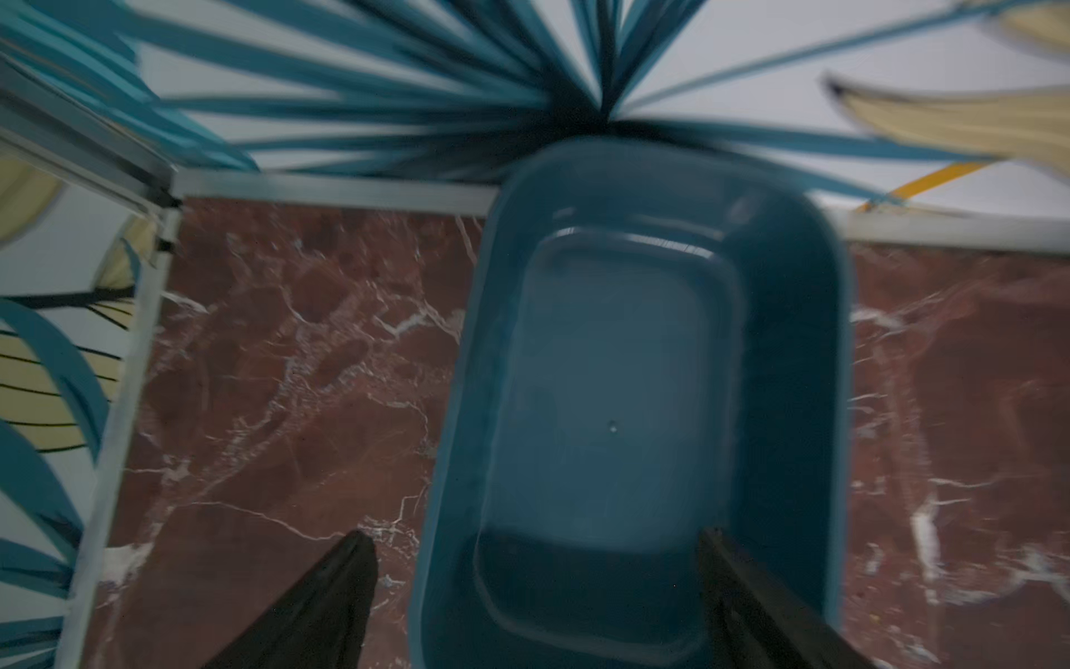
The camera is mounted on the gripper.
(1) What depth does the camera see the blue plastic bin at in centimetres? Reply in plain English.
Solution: It's roughly 23.0 centimeters from the lens.
